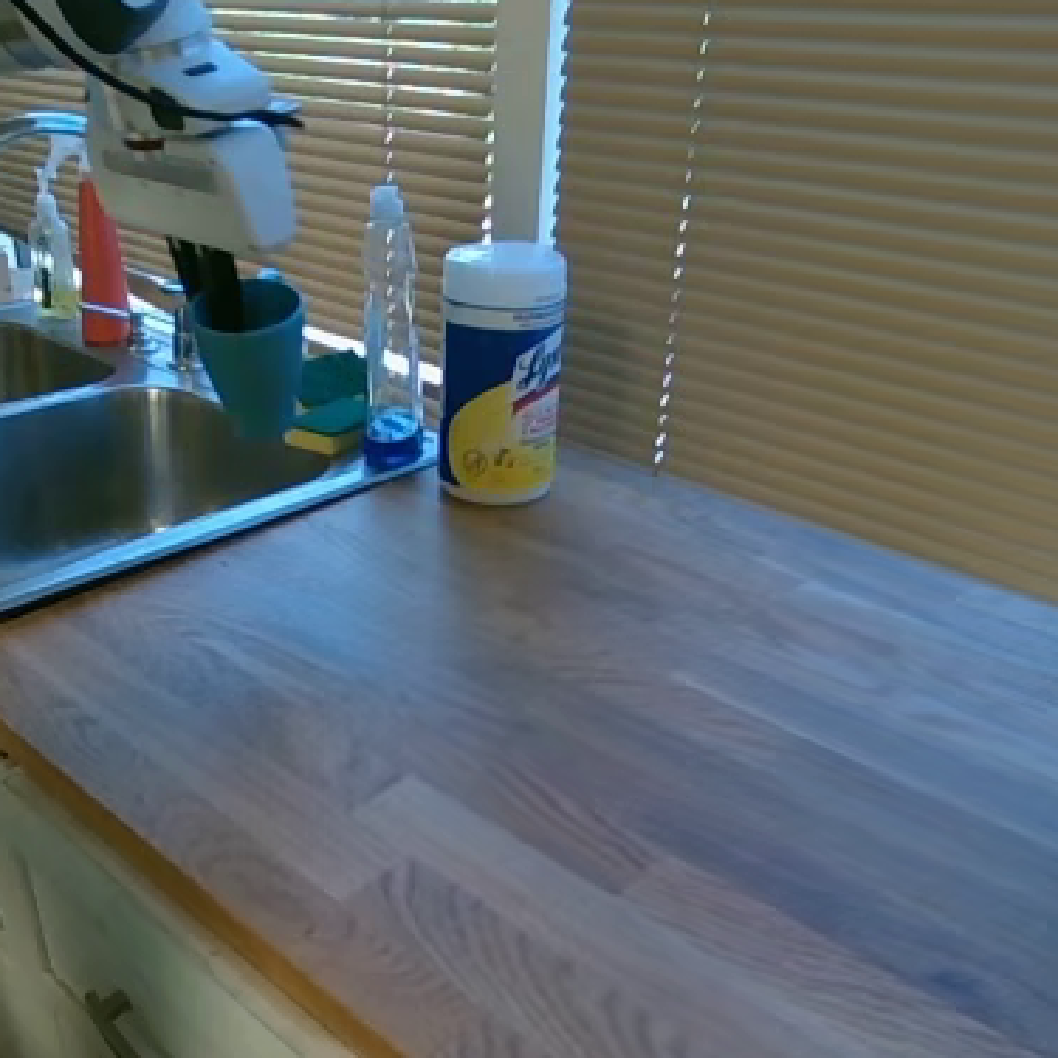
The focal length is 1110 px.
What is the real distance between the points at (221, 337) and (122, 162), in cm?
13.4
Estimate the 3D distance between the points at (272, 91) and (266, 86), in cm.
0.5
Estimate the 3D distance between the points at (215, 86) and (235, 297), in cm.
15.8
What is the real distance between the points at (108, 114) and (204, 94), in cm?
8.2
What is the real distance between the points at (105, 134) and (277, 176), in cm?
16.2
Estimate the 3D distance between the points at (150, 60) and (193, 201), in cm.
8.7
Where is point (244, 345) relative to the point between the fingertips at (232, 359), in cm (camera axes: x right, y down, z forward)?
1.0, -0.8, -0.9
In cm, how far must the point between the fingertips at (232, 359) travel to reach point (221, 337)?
2.8
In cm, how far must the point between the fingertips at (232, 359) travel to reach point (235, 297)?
5.2
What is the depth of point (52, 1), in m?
0.575
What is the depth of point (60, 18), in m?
0.582
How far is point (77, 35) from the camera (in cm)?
59.1
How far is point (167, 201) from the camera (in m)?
0.758
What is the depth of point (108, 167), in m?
0.793
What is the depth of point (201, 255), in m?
0.776
